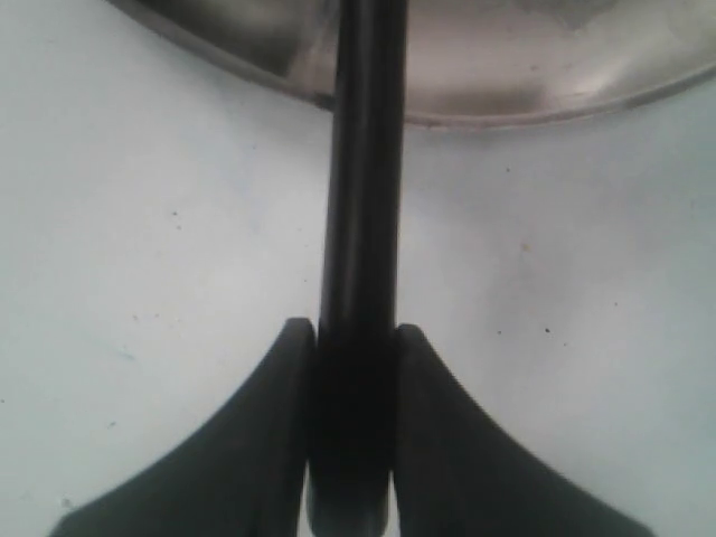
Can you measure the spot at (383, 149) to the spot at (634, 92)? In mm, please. 83
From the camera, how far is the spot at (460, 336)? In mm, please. 165
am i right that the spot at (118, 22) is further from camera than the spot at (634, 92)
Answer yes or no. No.
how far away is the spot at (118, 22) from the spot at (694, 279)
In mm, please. 173
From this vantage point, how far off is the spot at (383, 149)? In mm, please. 107
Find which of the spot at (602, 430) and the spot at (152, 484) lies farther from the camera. spot at (602, 430)
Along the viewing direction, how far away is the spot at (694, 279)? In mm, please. 168
